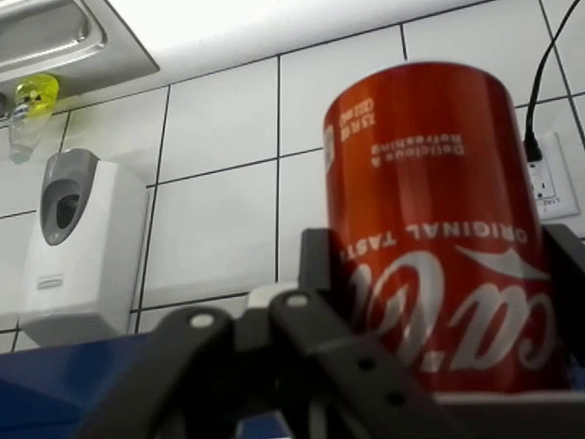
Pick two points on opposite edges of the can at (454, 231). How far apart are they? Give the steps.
Actual size ≈ 5.0 cm
Opposite edges: (338, 254), (537, 216)
Size in the image = √((537 - 338)² + (254 - 216)²) = 203 px
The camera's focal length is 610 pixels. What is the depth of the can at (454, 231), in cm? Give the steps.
Distance from the camera = focal length · actual size / size in the image = 610 · 5.0 / 203 = 15.0 cm
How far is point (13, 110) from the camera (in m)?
1.049
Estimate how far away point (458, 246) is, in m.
0.135
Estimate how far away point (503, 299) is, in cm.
13.0
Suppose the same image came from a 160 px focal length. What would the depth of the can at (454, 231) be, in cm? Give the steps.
Distance from the camera = focal length · actual size / size in the image = 160 · 5.0 / 203 = 3.9 cm
